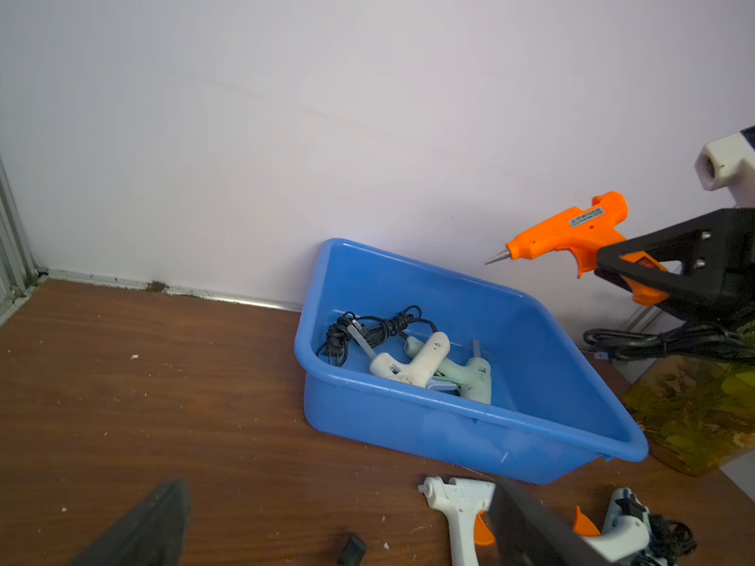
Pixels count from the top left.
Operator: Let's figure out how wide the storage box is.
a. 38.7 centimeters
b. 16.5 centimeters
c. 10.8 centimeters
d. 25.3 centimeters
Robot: a
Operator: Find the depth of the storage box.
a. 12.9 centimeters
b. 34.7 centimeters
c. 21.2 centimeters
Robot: b
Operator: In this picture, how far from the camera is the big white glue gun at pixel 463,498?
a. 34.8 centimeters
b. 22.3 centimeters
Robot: a
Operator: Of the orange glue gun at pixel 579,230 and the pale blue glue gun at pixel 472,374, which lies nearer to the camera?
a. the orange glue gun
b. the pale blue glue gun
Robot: a
